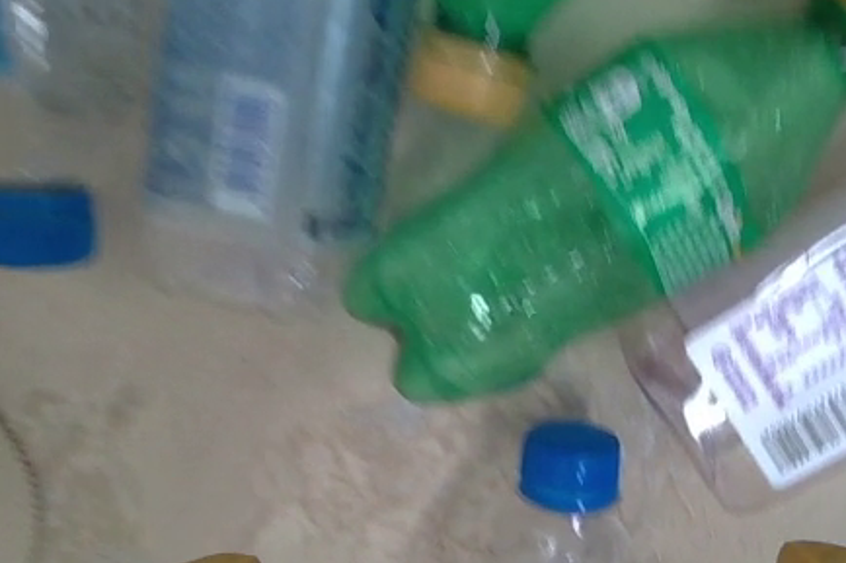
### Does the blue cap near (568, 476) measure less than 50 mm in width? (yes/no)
yes

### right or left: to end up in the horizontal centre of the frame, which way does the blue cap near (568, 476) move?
left

